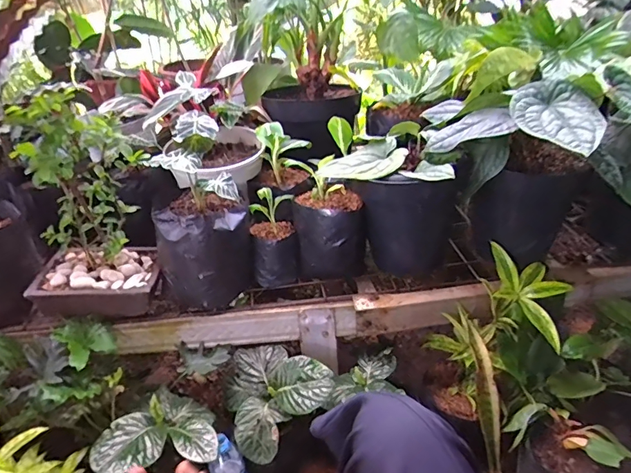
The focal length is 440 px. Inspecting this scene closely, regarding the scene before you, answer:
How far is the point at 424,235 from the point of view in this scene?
36.06 inches

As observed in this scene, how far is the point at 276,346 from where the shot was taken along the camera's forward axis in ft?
2.947

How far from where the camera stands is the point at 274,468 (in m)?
0.852

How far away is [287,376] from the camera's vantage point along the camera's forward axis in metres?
0.850

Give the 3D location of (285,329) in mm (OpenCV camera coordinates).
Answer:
(-62, 193, 897)

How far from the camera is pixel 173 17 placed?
1.706 m

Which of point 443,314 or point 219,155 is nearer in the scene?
point 443,314

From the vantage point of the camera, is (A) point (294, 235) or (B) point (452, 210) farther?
(B) point (452, 210)

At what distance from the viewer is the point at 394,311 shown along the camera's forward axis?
0.890 meters

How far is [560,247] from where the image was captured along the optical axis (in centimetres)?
168.0

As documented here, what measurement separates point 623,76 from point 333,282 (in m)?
0.663

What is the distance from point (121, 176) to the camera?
3.198ft

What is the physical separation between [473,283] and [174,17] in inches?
60.07

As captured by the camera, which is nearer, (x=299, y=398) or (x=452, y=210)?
(x=299, y=398)

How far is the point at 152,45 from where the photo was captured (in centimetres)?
178.9

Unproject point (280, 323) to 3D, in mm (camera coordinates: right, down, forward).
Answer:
(-73, 179, 890)

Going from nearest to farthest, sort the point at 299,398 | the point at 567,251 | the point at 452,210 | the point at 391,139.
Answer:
the point at 299,398, the point at 391,139, the point at 452,210, the point at 567,251

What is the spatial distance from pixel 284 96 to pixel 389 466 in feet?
3.584

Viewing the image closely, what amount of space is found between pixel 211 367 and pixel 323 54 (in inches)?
33.66

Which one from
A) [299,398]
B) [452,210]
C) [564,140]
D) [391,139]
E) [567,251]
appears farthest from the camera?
[567,251]

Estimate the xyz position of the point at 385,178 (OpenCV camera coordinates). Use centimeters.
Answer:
(13.1, -10.8, 82.6)

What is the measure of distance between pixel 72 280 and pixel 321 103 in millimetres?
775

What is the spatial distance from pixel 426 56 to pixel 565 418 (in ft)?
3.938
